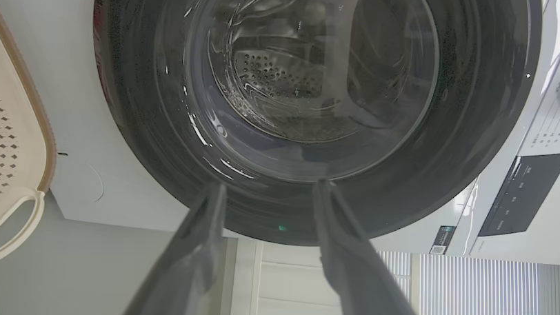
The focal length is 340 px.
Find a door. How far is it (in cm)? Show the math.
Pixel: (478, 70)
Edge pixels: (103, 88), (527, 88)
Apparent size = 527 - 103 = 424 px
True size ≈ 48.8 cm
Depth = focal length * true size / apparent size = 340 * 48.8 / 424 = 39.1 cm
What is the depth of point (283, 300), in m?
2.006
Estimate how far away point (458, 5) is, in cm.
33.7
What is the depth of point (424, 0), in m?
0.364
